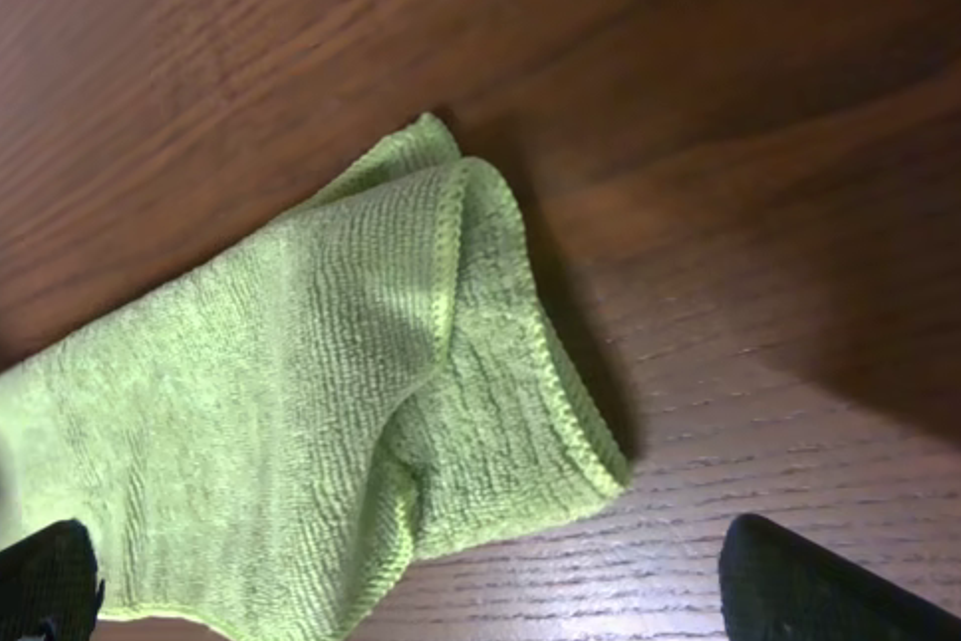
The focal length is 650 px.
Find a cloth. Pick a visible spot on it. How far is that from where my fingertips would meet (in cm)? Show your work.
Where the fingertips would meet: at (395, 571), depth: about 9.5 cm
Cloth: at (316, 423), depth: about 14.7 cm
Forward = object depth - fingertip depth = 14.7 - 9.5 = 5.2 cm
Right of the fingertips: about -1.8 cm
Down from the fingertips: about -1.5 cm
Straight-line distance = sqrt(forward^2 + right^2 + down^2) = sqrt(5.2^2 + (-1.8)^2 + (-1.5)^2) = 5.7 cm
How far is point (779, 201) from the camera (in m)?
0.118
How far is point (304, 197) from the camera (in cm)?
17.9
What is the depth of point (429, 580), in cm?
16.9
